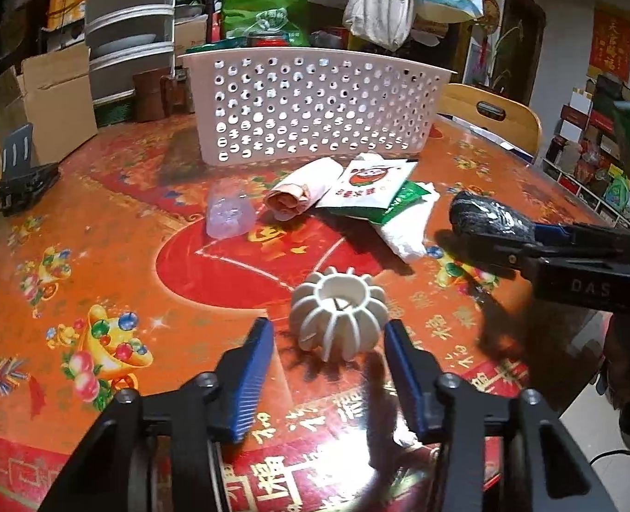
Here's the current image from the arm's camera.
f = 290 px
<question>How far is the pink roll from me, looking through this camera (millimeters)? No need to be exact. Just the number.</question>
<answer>187</answer>
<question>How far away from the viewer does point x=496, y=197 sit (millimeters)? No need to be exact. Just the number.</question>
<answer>267</answer>
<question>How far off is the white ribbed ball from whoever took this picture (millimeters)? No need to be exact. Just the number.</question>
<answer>105</answer>
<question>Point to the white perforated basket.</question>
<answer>x=311, y=103</answer>
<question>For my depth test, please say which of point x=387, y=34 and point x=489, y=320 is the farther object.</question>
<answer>point x=387, y=34</answer>
